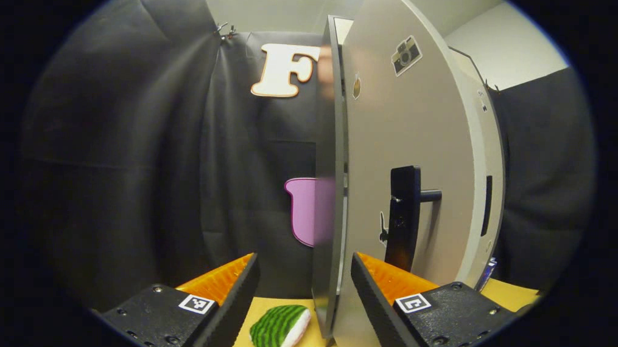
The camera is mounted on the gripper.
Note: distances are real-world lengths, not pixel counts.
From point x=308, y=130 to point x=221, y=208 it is 43 cm.
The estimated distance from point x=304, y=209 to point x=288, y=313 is 42 cm.
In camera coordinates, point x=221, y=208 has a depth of 61 cm.
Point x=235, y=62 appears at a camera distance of 65 cm.
